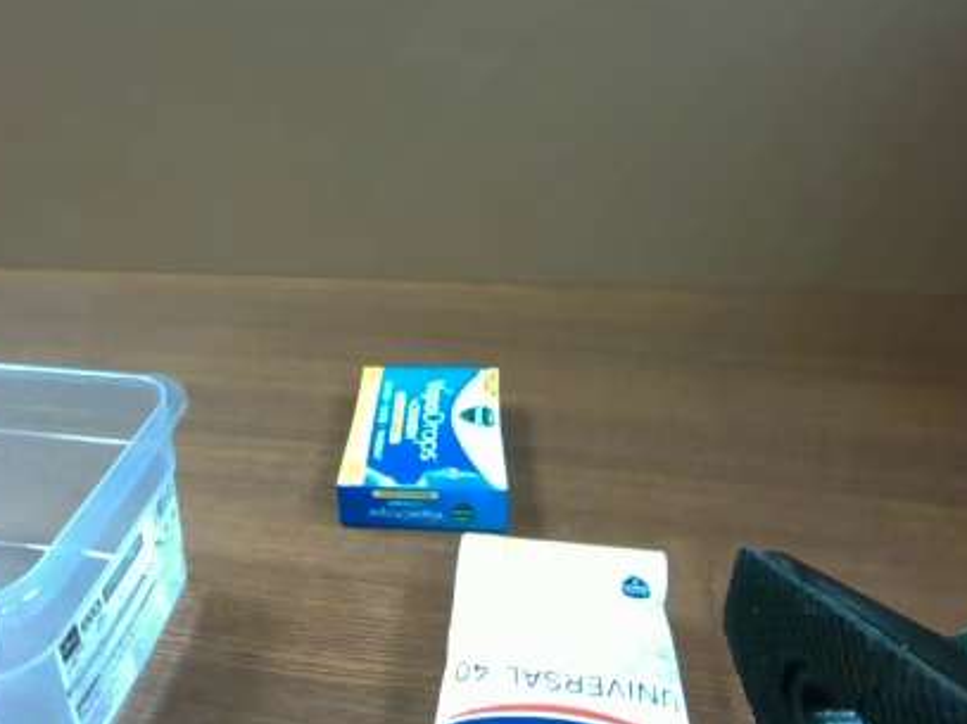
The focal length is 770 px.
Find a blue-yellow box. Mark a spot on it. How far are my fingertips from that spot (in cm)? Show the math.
Where the fingertips would meet: pixel (376, 583), depth ≈ 9.5 cm
Blue-yellow box: pixel (424, 456), depth ≈ 39.0 cm
Ahead = object depth − fingertip depth = 39.0 − 9.5 = 29.5 cm
Right of the fingertips ≈ 2.3 cm
Down from the fingertips ≈ 4.4 cm
Total distance = √(ahead² + right² + down²) = √(29.5² + 2.3² + 4.4²) = 29.9 cm
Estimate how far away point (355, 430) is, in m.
0.413
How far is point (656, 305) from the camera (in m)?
0.584
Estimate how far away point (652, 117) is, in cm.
55.2
